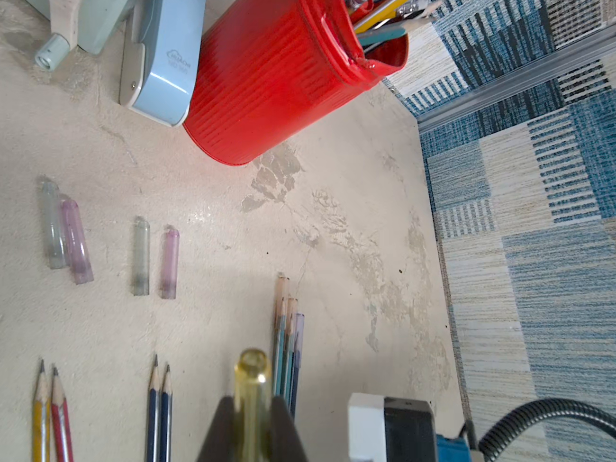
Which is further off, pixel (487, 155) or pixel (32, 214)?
As for pixel (487, 155) and pixel (32, 214), the farther away is pixel (487, 155).
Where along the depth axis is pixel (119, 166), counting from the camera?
Pixel (119, 166) sits 207 mm from the camera.
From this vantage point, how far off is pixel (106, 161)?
From the viewpoint of this photo, pixel (106, 161) is 200 mm away.
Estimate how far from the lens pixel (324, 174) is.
The range from the camera to pixel (324, 174) is 431 mm.
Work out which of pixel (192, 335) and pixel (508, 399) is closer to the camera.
Looking at pixel (192, 335) and pixel (508, 399), the camera sits closer to pixel (192, 335).
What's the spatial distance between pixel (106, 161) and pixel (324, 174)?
The distance separating pixel (106, 161) and pixel (324, 174) is roughly 280 mm.
